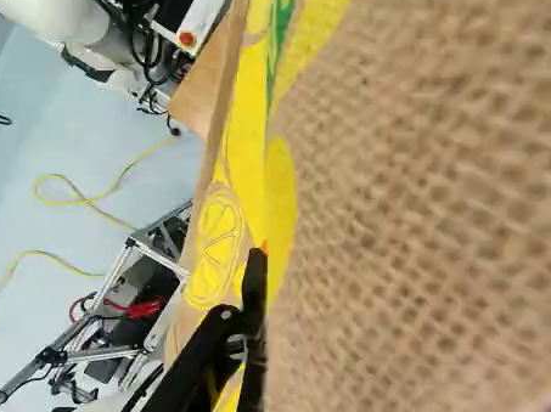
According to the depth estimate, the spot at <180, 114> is 0.55 m from the camera.
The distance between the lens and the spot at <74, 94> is 1.21 m.
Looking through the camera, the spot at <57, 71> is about 1.19 m away.
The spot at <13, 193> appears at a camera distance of 1.32 m.
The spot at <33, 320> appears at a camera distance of 1.46 m.
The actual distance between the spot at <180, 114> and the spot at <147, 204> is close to 0.85 m.
